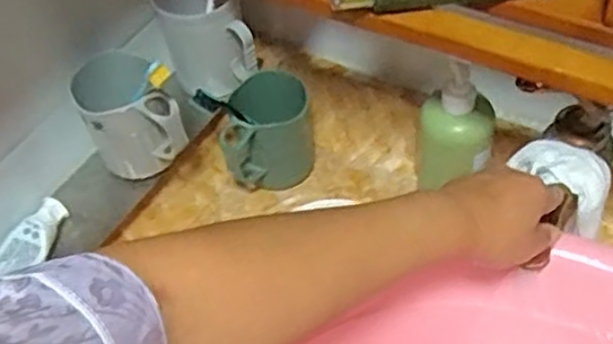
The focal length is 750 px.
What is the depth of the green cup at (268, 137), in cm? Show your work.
Edge pixels: (267, 69), (267, 191)
Real size ~ 13.3 cm
Size in pixels = 191 - 69 = 122 px
Depth = focal length * real size / size in pixels = 750 * 13.3 / 122 = 81.8 cm
